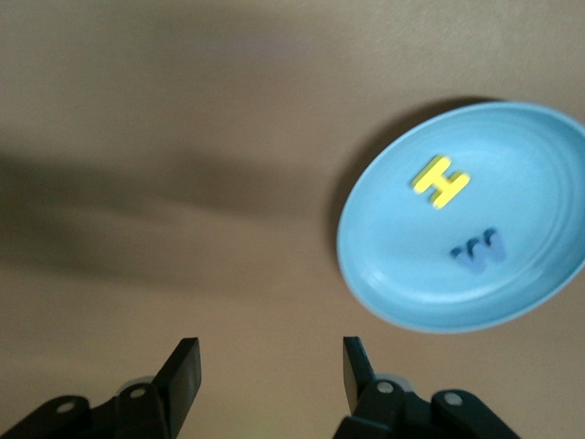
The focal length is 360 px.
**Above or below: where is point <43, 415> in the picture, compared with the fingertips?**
Below.

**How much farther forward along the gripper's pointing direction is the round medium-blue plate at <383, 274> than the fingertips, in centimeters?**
13.8 cm.

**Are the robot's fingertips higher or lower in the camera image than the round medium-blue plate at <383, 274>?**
Lower.

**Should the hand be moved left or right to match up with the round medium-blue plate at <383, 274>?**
Right.

